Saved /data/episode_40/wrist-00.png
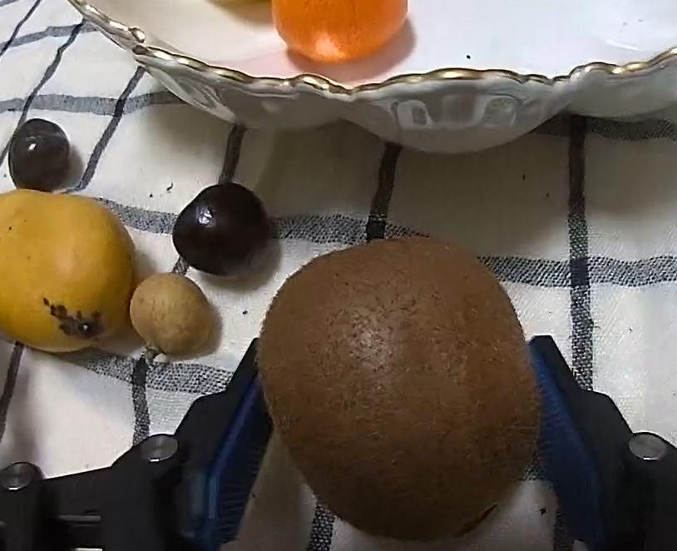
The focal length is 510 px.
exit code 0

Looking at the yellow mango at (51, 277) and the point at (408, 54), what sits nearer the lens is the yellow mango at (51, 277).
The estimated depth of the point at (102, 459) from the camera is 14 centimeters.
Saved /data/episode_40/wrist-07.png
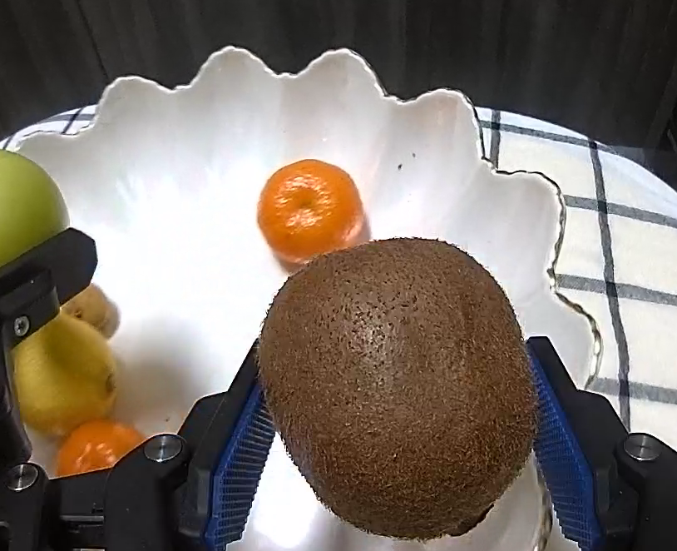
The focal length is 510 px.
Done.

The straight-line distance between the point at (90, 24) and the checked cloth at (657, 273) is 90 centimeters.
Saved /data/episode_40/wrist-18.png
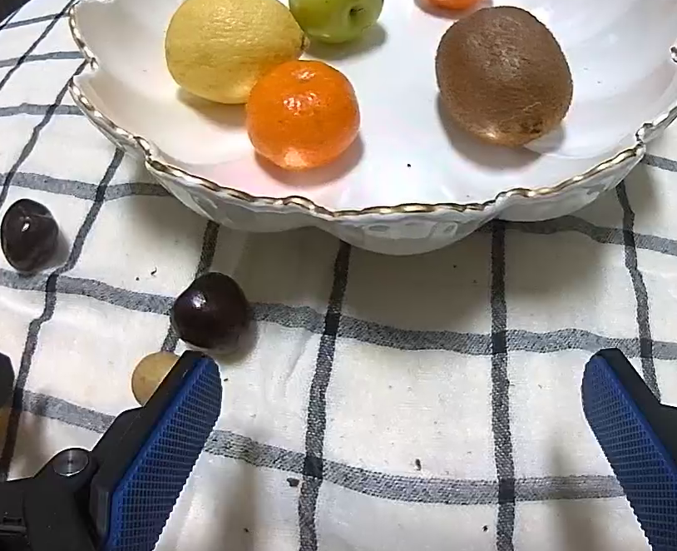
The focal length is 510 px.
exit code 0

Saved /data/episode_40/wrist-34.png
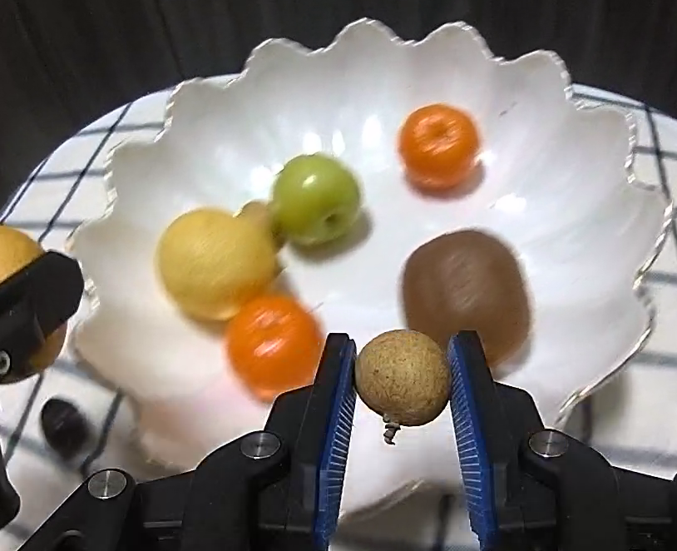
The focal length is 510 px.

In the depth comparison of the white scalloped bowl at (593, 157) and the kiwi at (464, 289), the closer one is the kiwi.
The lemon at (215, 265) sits 23 centimeters from the camera.
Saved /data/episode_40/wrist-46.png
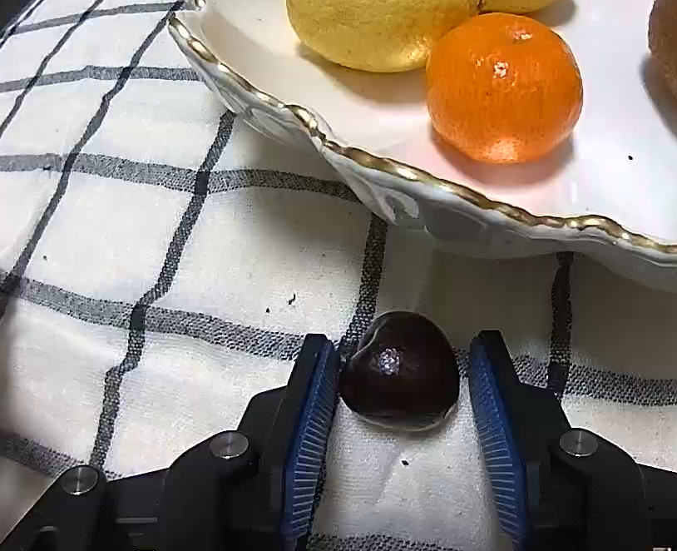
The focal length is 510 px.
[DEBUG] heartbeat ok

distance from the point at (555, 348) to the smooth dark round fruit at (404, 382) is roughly 5 centimeters
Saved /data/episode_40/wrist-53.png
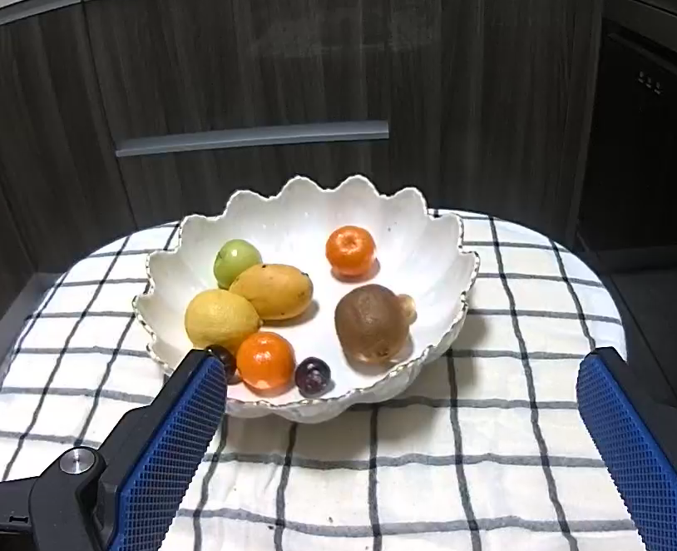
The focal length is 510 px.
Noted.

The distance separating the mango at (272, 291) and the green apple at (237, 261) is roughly 6 centimeters.
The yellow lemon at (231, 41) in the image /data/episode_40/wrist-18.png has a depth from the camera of 19 centimeters.
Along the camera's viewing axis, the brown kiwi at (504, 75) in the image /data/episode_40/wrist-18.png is 18 centimeters out.
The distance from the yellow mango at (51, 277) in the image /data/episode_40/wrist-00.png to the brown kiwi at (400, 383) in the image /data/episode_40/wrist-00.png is 10 centimeters.
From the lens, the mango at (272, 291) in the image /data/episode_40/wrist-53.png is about 44 centimeters away.
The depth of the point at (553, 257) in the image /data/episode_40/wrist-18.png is 19 centimeters.
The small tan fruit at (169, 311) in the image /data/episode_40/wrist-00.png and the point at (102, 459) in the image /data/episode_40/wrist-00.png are 5 centimeters apart.
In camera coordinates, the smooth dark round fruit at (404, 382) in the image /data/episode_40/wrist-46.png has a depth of 11 centimeters.
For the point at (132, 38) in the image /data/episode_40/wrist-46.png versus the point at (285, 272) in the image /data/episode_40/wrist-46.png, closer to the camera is the point at (285, 272) in the image /data/episode_40/wrist-46.png.
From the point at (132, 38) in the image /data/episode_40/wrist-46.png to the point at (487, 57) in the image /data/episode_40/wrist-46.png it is 18 centimeters.
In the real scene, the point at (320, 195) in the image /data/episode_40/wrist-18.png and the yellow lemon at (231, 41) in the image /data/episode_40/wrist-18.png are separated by 7 centimeters, point to point.
